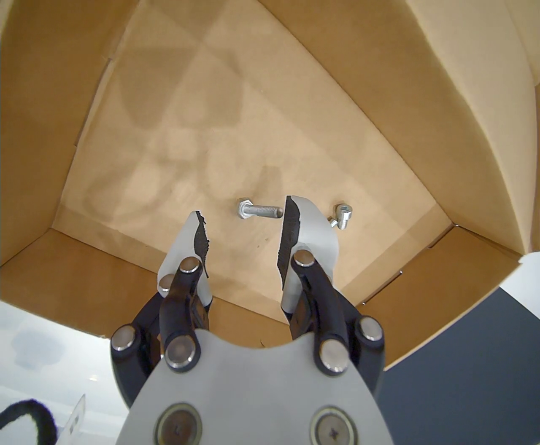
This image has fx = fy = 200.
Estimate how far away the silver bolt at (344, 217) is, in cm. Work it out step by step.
Actual size: about 2.2 cm
Edges: (344, 204), (344, 229)
Size in pixels = 229 - 204 = 25 px
Distance from the camera = focal length * actual size / size in pixels = 200 * 2.2 / 25 = 17.6 cm
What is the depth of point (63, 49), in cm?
7.8
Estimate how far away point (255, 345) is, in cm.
18.3
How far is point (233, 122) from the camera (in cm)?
13.2
